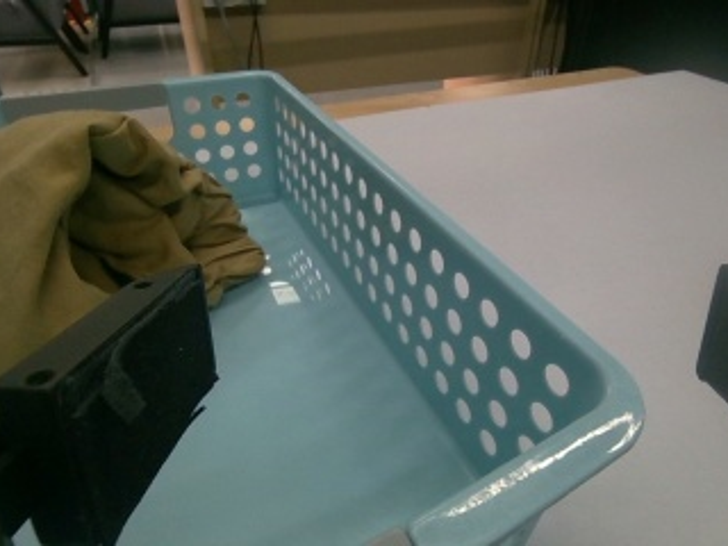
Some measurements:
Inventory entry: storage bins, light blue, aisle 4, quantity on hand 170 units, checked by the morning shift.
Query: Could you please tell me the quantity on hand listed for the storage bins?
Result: 170 units
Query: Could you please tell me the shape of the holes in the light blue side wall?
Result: Round or oval
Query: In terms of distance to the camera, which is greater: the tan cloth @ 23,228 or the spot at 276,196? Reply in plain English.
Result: The farther one is the spot at 276,196.
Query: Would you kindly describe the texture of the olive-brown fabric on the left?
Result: The fabric is wrinkled, with soft folds and creases.
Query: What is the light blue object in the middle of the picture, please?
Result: A plastic basket
